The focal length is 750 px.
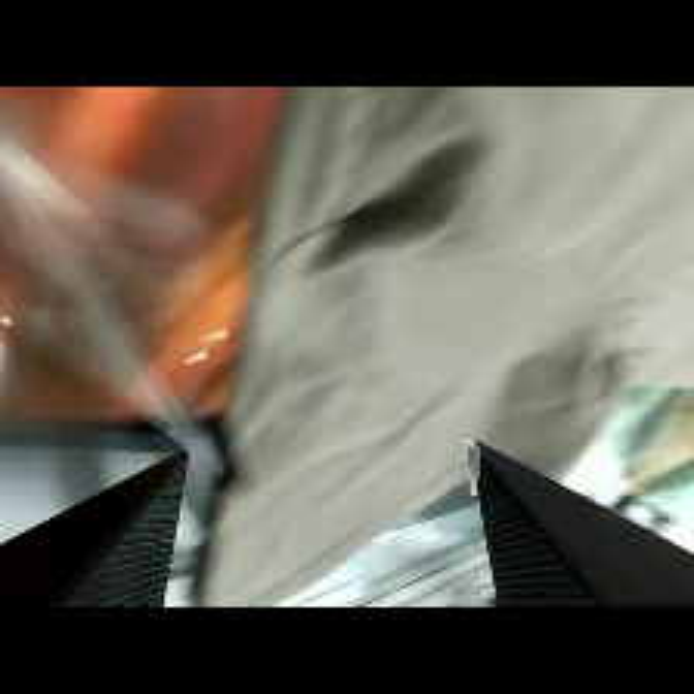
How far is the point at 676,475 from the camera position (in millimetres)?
835

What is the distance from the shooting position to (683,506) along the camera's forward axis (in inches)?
33.01

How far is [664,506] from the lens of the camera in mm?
851

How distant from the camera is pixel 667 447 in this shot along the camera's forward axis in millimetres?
738

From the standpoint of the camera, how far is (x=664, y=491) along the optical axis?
0.846 meters

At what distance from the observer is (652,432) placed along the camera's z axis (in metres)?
0.636
